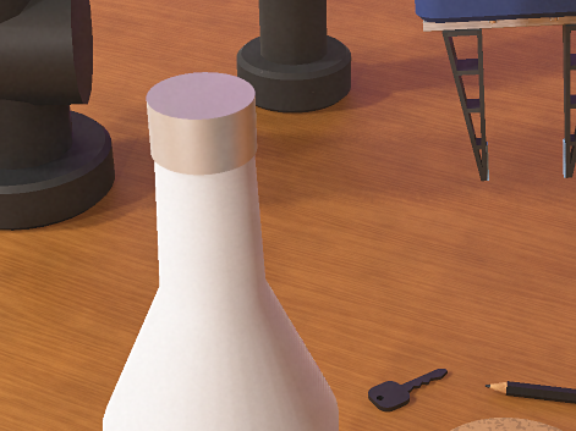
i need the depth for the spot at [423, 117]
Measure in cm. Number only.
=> 99.5
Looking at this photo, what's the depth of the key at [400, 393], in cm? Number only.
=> 69.9
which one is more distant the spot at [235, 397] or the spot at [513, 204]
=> spot at [513, 204]
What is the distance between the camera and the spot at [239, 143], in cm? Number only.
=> 34.4
